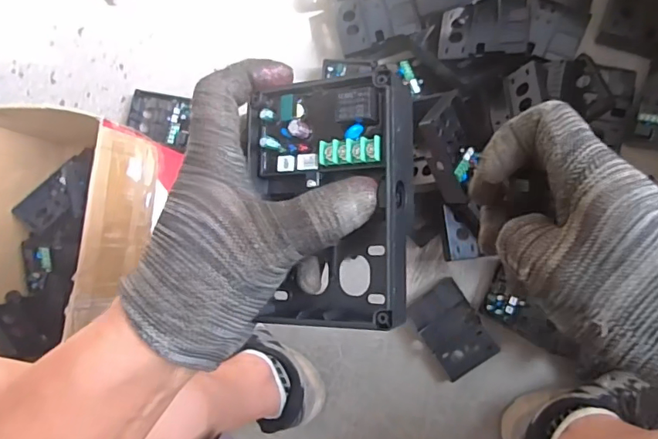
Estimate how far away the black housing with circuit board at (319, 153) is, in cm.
25.6
